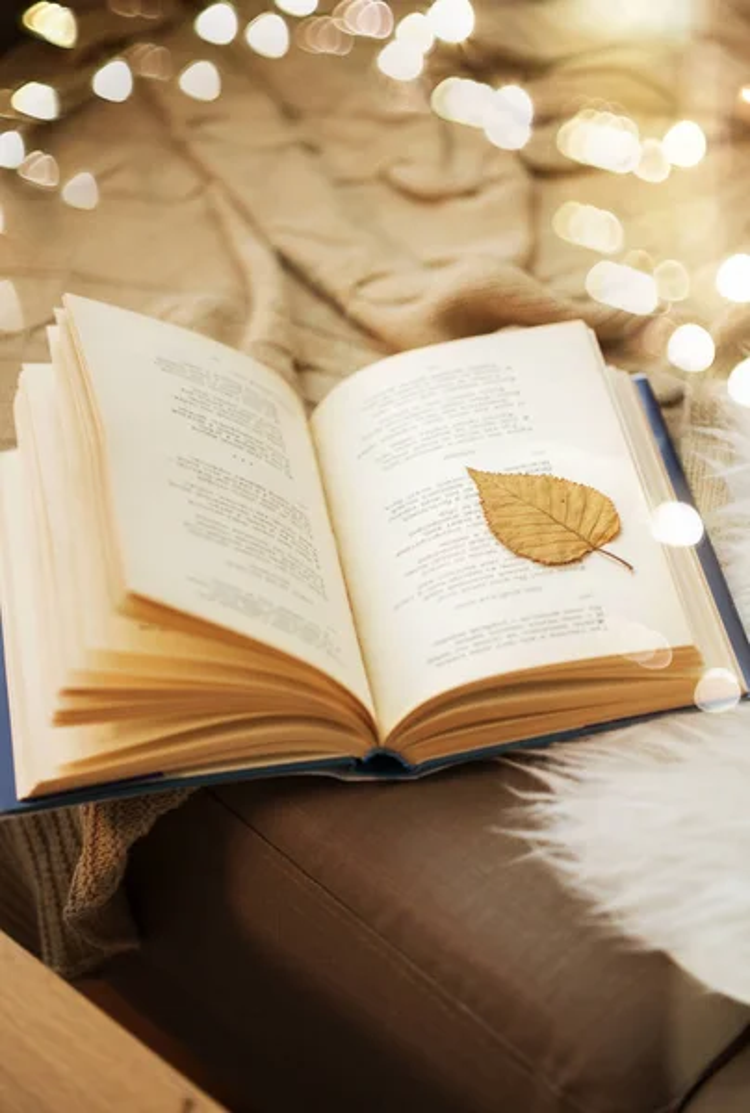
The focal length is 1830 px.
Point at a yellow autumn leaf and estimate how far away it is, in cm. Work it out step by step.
Pixel: (546, 516)
Edges: (466, 470), (632, 568)
Apparent size = √((632 - 466)² + (568 - 470)²) = 193 px
Physical size ≈ 8.5 cm
Depth = focal length × physical size / apparent size = 1830 × 8.5 / 193 = 80.6 cm
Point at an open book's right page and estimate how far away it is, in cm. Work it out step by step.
Pixel: (446, 535)
Edges: (446, 345), (517, 668)
Apparent size = √((517 - 446)² + (668 - 345)²) = 331 px
Physical size ≈ 14.9 cm
Depth = focal length × physical size / apparent size = 1830 × 14.9 / 331 = 82.4 cm
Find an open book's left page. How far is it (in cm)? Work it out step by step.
Pixel: (214, 486)
Edges: (77, 297), (366, 705)
Apparent size = √((366 - 77)² + (705 - 297)²) = 500 px
Physical size ≈ 21.5 cm
Depth = focal length × physical size / apparent size = 1830 × 21.5 / 500 = 78.7 cm
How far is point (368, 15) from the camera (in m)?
1.17
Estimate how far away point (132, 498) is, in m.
0.75
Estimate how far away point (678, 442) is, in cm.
92.2
